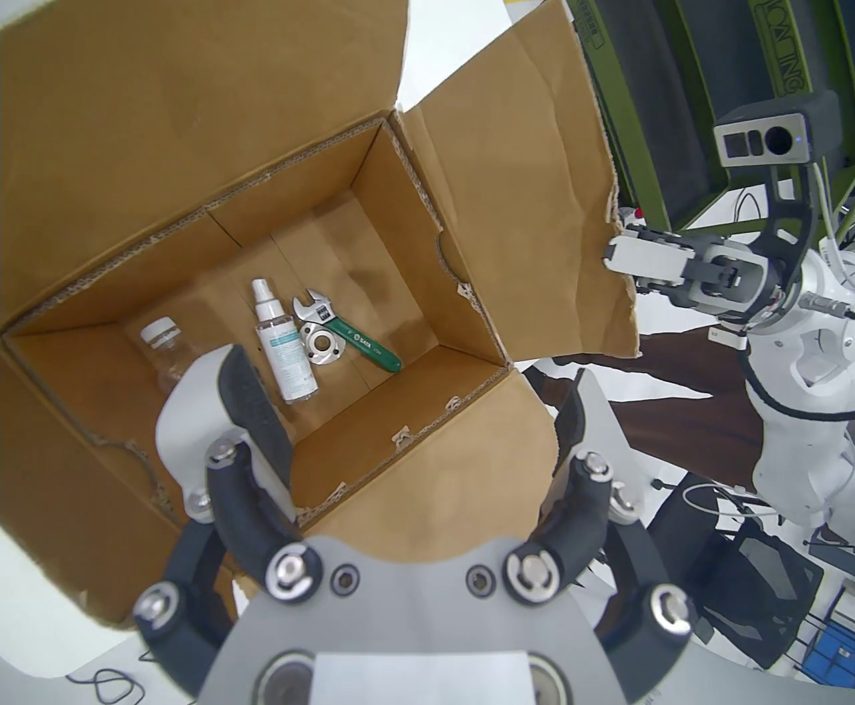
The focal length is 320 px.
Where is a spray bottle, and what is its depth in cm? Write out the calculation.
Pixel: (283, 355)
Edges: (256, 278), (304, 399)
Span in pixels = sqrt((304 - 256)^2 + (399 - 278)^2) = 130 px
Actual span: about 13.8 cm
Distance = focal length * actual span / span in pixels = 320 * 13.8 / 130 = 34.0 cm
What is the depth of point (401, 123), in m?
0.229
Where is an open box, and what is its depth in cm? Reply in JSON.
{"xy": [413, 220], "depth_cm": 28.8}
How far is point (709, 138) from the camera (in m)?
0.848
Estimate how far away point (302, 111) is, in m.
0.175
